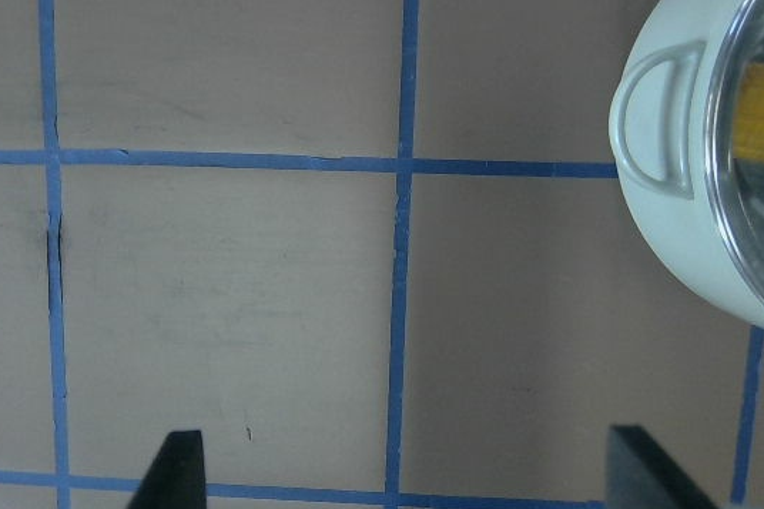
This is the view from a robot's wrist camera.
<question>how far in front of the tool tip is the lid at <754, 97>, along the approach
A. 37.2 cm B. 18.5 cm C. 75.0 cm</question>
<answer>B. 18.5 cm</answer>
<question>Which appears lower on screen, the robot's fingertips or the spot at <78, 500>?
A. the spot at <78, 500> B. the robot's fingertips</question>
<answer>A. the spot at <78, 500></answer>
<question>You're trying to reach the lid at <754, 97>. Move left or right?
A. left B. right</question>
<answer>B. right</answer>
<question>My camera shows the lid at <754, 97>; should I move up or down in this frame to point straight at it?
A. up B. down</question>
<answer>A. up</answer>
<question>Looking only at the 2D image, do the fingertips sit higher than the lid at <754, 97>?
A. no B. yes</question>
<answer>A. no</answer>
